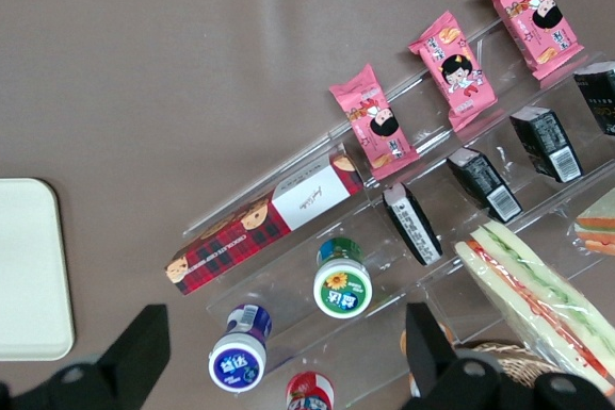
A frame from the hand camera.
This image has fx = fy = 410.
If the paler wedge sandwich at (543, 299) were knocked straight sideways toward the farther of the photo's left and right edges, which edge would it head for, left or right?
left
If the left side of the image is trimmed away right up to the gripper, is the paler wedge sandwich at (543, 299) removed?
no
